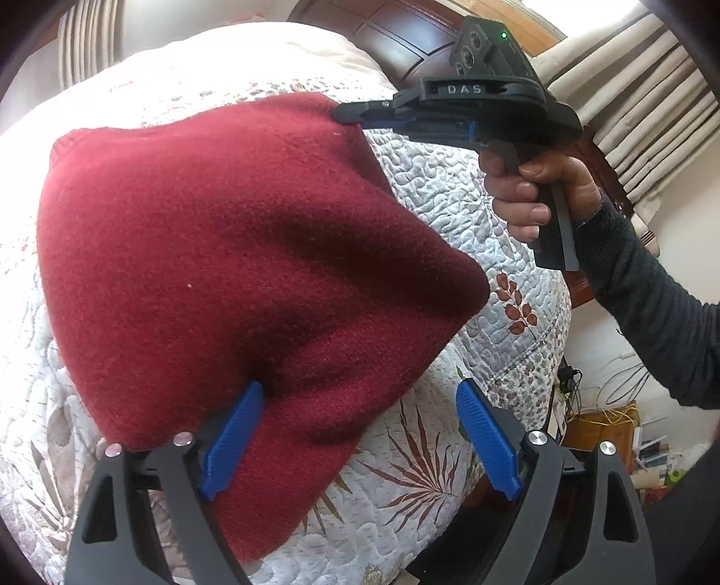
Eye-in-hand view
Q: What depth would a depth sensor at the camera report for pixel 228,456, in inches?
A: 3.0 inches
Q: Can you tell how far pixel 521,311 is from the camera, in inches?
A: 14.3 inches
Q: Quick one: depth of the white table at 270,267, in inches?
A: Not in the image
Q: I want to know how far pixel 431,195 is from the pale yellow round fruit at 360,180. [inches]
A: Pale yellow round fruit not visible
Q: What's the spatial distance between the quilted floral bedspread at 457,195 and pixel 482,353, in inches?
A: 9.1 inches
